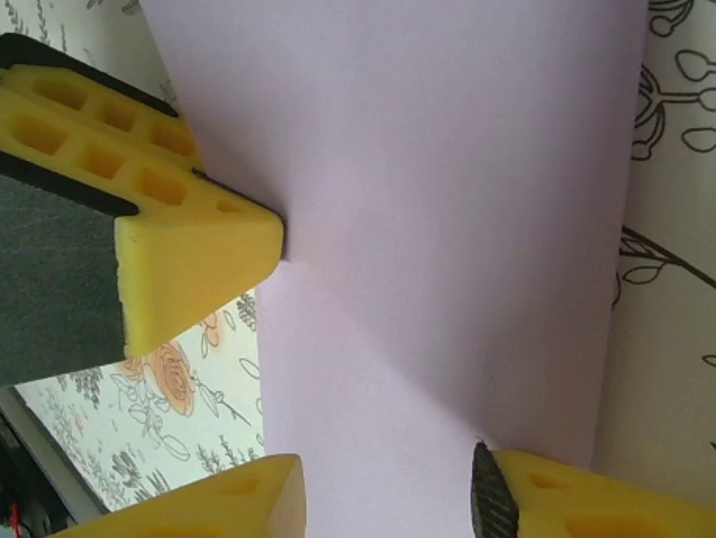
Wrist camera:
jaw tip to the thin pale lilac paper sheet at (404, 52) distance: 7 cm.
